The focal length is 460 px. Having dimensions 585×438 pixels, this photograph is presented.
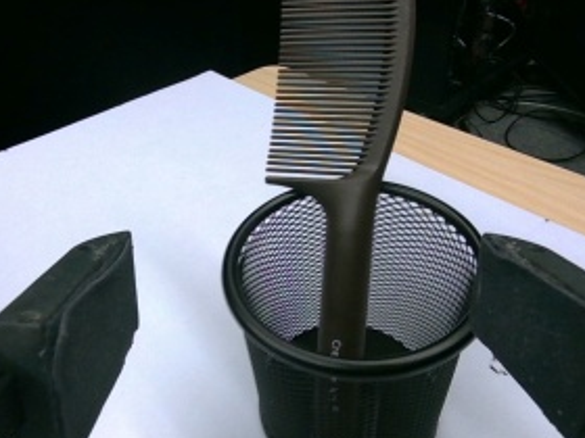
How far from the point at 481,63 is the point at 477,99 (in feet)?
0.456

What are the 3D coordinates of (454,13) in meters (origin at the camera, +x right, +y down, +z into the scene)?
(0.483, -0.615, 1.398)

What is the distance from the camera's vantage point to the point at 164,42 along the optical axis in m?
0.811

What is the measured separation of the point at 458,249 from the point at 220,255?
6.71 inches

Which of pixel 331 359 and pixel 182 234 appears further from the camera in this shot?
pixel 182 234

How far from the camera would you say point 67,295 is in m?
0.064

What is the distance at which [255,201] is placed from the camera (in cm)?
34.4

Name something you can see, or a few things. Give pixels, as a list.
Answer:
- black mesh cup [389, 407]

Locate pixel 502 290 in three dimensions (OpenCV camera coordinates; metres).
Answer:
(0.040, 0.014, 0.089)

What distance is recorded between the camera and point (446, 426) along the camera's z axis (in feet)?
0.675

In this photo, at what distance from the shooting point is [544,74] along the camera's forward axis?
5.654 feet

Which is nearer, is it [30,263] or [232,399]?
[232,399]

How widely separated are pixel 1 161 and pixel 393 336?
1.281ft

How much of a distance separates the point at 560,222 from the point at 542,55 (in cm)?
163.7

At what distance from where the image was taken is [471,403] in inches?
8.42

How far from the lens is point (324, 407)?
146mm

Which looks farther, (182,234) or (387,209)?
(182,234)

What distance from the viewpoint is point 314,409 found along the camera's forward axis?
15.0cm
